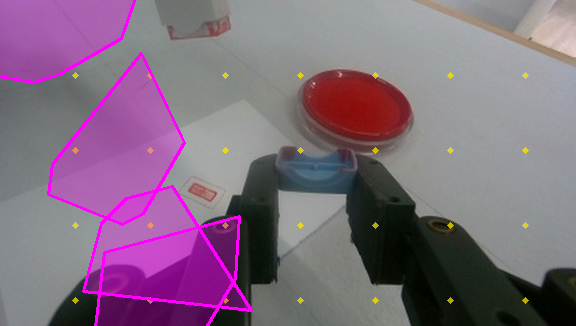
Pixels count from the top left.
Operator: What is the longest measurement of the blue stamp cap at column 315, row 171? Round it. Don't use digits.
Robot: two centimetres
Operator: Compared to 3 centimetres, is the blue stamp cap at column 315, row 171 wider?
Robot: no
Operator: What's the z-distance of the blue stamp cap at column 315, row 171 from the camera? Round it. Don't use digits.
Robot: eight centimetres
